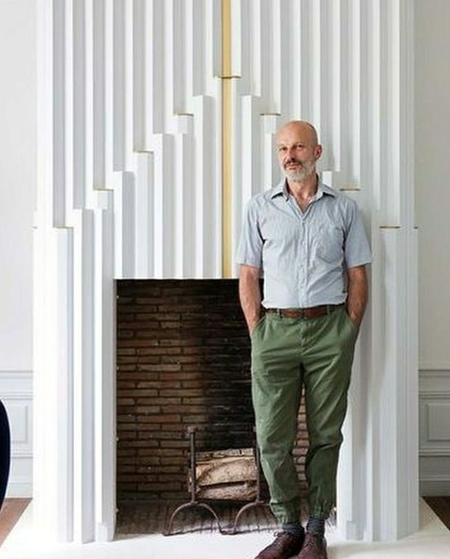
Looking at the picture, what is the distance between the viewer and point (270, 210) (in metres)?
4.21

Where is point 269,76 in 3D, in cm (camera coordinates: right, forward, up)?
(19, 440, 87)

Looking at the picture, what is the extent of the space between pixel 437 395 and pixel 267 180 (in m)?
1.53

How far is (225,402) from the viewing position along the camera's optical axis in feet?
16.5

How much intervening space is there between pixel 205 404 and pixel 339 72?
1728mm

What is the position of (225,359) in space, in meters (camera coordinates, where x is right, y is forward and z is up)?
(0.00, 5.02, -0.39)

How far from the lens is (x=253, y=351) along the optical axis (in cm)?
422

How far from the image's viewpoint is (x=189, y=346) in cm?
501

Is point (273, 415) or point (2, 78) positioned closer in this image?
point (273, 415)

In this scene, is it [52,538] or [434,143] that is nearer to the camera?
[52,538]

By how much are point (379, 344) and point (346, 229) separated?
20.7 inches

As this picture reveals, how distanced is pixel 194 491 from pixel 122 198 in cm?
136

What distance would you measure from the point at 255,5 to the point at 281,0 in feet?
0.37

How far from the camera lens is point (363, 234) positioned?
13.9 feet

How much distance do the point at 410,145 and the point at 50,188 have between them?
156 centimetres

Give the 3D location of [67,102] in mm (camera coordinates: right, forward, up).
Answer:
(-667, 4314, 748)

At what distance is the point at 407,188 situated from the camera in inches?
174

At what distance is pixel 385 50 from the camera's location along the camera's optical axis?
438 cm

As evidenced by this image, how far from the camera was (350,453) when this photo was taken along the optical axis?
4378mm

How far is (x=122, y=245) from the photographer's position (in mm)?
4326
